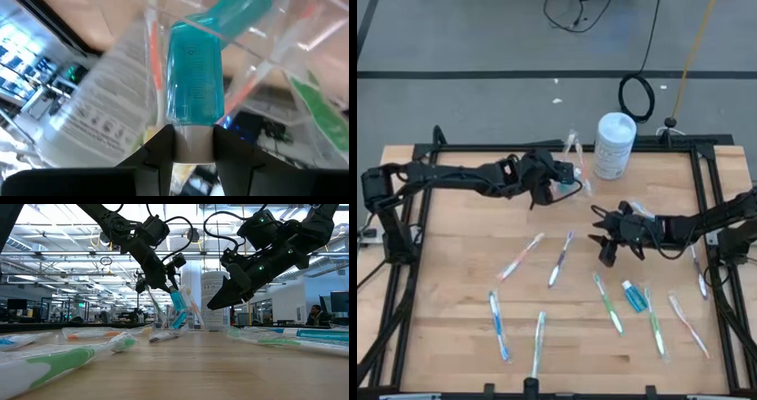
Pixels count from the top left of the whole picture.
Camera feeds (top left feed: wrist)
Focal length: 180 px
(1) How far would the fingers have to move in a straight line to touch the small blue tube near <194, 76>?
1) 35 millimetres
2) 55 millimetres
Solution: 1) 35 millimetres
